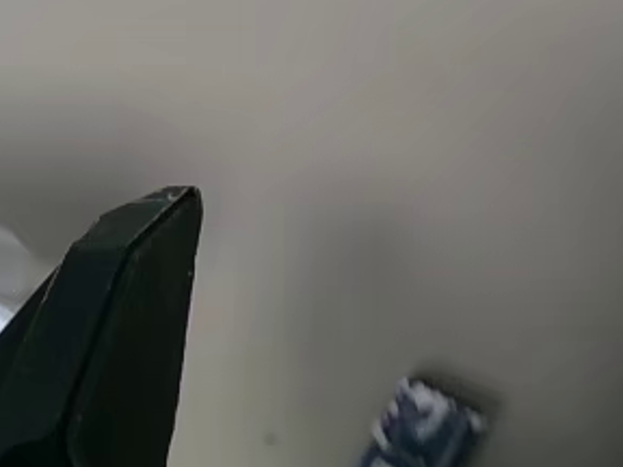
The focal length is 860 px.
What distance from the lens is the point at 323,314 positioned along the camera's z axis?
167 millimetres

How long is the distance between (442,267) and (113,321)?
87mm

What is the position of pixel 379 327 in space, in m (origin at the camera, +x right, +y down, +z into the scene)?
(0.013, 0.018, 0.164)

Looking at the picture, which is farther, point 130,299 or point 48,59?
point 48,59

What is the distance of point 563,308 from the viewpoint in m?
0.159

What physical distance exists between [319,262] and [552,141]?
5.2 centimetres

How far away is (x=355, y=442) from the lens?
0.532ft

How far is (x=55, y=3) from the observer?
187 millimetres

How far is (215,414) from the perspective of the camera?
0.550 feet

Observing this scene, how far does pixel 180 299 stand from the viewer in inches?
4.46

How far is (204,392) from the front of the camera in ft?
0.554

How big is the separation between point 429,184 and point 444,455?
5.1 cm

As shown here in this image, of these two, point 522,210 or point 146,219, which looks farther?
point 522,210

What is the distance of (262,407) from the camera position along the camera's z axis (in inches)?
6.54

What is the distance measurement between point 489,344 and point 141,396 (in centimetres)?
8.2

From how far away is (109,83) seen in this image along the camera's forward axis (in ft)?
0.600

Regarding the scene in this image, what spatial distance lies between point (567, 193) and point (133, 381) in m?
0.099

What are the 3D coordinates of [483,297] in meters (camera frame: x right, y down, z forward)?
(0.033, 0.012, 0.162)

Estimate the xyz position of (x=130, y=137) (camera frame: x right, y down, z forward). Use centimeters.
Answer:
(-3.7, -2.1, 18.1)

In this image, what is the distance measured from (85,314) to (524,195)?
0.099 metres
